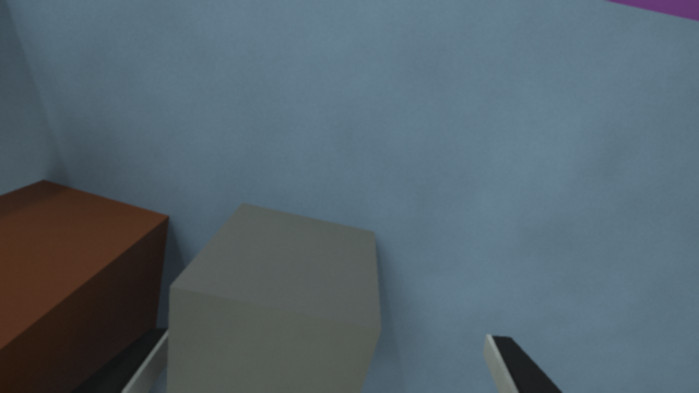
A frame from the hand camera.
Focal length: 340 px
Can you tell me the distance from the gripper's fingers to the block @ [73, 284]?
70mm
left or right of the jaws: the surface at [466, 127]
right
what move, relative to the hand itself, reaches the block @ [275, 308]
left by 8mm, then up by 32mm, then back by 25mm
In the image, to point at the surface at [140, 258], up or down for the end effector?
up
